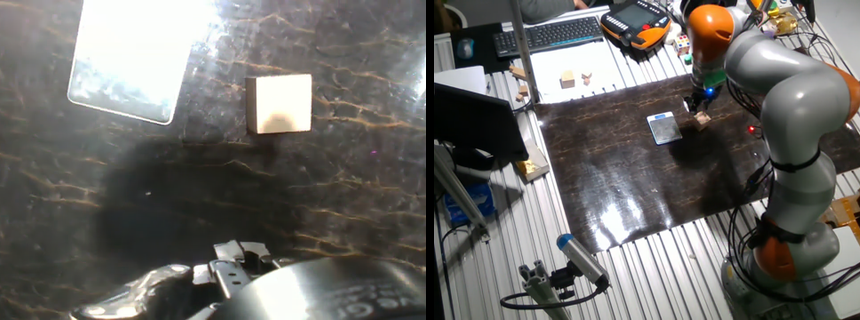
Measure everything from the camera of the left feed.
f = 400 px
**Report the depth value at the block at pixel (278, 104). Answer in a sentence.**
The camera is 362 millimetres from the block at pixel (278, 104).

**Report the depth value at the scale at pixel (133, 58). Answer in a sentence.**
The camera is 393 millimetres from the scale at pixel (133, 58).

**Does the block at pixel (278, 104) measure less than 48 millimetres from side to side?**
no

